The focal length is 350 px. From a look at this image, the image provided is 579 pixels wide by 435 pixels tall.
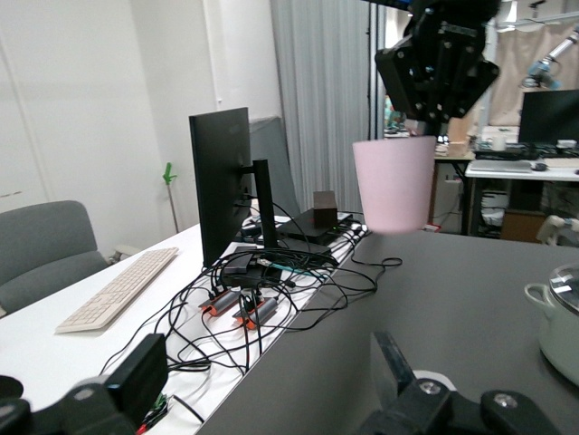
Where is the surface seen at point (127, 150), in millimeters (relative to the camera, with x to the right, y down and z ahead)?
(-1109, -472, 2341)

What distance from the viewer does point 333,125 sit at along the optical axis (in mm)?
2460

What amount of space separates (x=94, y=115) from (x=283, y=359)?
2.10 metres

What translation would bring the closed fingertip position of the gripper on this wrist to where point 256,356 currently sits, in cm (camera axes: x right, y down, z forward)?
(-6.1, 20.6, 53.0)

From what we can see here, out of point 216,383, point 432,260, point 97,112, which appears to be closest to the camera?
point 216,383

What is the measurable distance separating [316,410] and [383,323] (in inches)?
10.48

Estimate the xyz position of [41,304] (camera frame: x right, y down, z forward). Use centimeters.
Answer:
(-68.9, 22.7, 95.2)

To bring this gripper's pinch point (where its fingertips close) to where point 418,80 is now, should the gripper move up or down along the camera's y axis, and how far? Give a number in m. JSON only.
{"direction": "up", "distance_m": 0.195}

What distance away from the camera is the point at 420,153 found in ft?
1.07

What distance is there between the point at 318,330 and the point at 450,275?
1.376ft

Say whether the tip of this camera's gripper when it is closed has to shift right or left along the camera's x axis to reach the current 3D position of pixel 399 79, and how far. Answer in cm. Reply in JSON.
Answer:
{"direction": "right", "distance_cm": 11.1}

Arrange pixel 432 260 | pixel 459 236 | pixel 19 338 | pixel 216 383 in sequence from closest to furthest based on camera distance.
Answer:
pixel 216 383, pixel 19 338, pixel 432 260, pixel 459 236

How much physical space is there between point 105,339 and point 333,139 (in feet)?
6.69

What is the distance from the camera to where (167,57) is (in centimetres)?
226.5

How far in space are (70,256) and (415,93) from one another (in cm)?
168.2

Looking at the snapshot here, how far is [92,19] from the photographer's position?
2.07 metres

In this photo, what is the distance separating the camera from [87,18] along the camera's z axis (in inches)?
80.38

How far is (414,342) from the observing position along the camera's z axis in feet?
2.28

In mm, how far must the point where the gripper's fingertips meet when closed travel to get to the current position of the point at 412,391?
77

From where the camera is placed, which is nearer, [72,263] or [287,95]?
[72,263]

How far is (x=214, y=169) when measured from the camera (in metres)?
0.77

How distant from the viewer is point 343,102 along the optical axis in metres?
2.37

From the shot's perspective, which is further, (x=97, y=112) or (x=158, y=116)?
(x=158, y=116)

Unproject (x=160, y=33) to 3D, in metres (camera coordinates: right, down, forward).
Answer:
(-0.846, -1.200, 2.230)

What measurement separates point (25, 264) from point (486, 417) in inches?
69.63

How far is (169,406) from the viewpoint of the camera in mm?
594

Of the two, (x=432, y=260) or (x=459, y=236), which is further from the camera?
(x=459, y=236)
